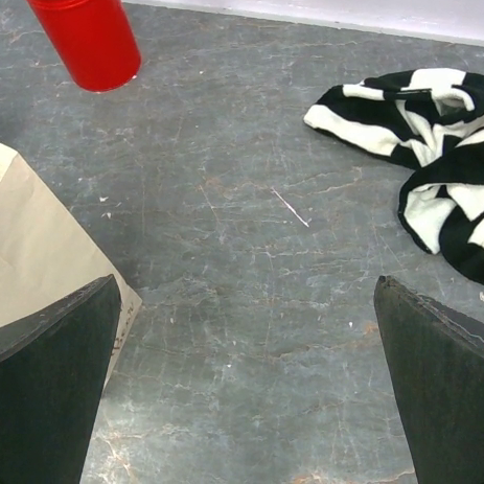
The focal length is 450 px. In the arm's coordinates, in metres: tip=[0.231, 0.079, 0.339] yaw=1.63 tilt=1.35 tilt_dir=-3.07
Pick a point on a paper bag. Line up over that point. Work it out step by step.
Paper bag: at (29, 258)
Going straight down, the gripper lands at: (274, 402)
Gap right in the picture ≈ -0.152 m
Gap up in the picture ≈ 0.067 m
Picture right, in the arm's axes = (cos(yaw), sin(yaw)) = (cos(1.63), sin(1.63)) = (-0.059, 0.998)
Picture up, in the arm's axes = (-sin(yaw), cos(yaw)) = (-0.998, -0.059)
Move = gap right · picture right + gap up · picture up = -0.152 · (-0.059, 0.998) + 0.067 · (-0.998, -0.059) = (-0.058, -0.156) m
New position = tip + move = (0.231, 0.079) + (-0.058, -0.156) = (0.173, -0.077) m
Length of the move = √((-0.058)² + (-0.156)²) = 0.166 m
Lined up to begin with (within 0.02 m)? 0.166 ≥ 0.02, so no
